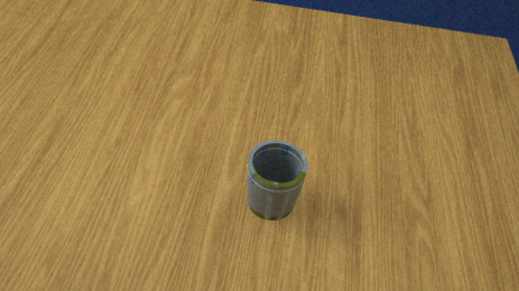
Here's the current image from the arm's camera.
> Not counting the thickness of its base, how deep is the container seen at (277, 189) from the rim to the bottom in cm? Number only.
5.4
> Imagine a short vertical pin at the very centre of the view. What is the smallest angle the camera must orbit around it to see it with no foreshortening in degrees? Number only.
48
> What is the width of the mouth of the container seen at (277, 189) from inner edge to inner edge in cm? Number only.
4.6
